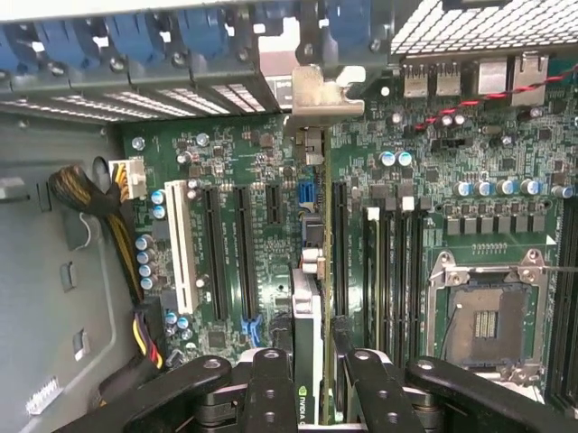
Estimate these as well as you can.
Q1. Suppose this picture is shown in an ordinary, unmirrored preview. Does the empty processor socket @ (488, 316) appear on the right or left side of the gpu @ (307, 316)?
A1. right

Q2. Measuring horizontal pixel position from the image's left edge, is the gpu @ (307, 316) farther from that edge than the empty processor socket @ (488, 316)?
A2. no

